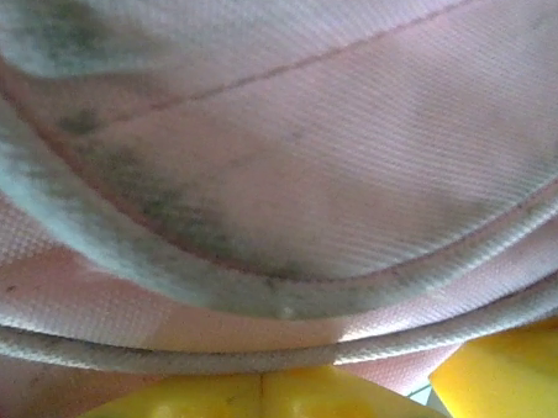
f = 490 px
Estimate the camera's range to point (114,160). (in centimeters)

The camera is 6.5 cm from point (114,160).

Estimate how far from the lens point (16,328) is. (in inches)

I'd say 2.9 in.

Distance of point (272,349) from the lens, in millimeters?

The depth is 84 mm.

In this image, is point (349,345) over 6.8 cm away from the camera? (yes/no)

yes

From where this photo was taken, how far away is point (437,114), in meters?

The depth is 0.079 m.

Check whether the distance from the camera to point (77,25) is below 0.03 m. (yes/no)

no

